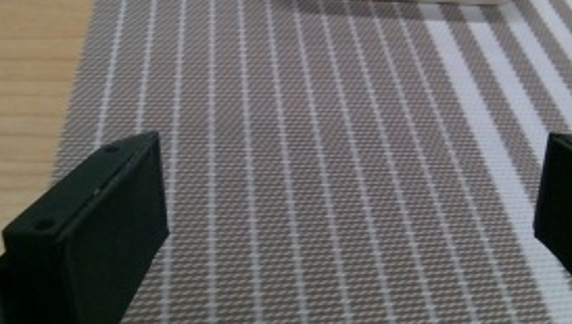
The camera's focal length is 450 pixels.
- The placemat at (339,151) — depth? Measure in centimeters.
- 16.4 cm
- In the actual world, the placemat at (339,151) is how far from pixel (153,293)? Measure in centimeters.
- 7.7 cm
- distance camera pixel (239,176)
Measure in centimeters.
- 15.5 cm
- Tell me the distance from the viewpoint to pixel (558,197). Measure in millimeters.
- 86 mm
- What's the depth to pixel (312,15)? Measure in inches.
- 8.1 in
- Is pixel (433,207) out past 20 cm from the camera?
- Nope
